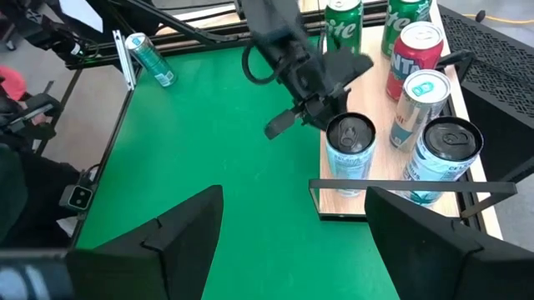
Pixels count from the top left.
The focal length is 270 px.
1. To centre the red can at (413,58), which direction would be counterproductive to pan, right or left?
left
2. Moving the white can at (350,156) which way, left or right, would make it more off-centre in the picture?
right
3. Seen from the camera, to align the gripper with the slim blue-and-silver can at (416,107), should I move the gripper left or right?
right
